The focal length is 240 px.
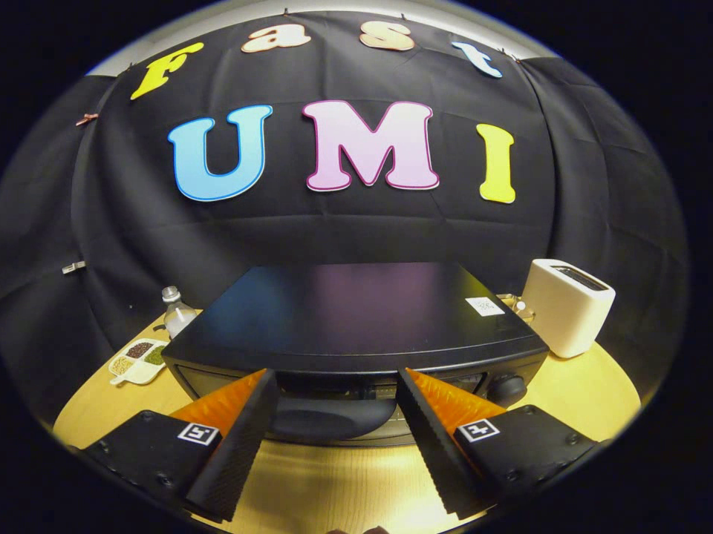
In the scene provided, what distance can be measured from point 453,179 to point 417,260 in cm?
28.4

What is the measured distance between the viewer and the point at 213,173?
0.519 metres

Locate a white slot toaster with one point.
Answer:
(567, 308)

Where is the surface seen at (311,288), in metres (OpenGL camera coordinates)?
(-0.046, -0.026, -0.247)

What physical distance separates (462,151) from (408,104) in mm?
213

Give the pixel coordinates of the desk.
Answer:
(328,482)

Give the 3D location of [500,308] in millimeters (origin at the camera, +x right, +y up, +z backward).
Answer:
(136, -43, -198)

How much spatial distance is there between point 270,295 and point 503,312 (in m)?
0.226

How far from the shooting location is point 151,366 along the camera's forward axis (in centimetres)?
28.8

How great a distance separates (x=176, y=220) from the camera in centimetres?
52.8

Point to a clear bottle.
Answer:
(177, 314)

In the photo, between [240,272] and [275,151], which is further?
[240,272]

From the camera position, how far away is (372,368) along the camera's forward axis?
5.39 inches

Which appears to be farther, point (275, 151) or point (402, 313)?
point (275, 151)

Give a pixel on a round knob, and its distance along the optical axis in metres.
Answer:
(509, 387), 0.139 metres

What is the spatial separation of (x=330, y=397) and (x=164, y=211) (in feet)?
2.286

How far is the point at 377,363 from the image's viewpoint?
0.142 metres

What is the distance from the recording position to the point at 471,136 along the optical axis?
1.843 ft

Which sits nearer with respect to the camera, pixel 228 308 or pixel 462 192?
pixel 228 308

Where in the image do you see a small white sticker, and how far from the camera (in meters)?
(484, 306), 0.204 meters

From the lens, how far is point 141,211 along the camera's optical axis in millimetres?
480

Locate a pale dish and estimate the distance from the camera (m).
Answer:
[137,360], 0.288 m

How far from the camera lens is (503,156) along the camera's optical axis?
1.931 feet
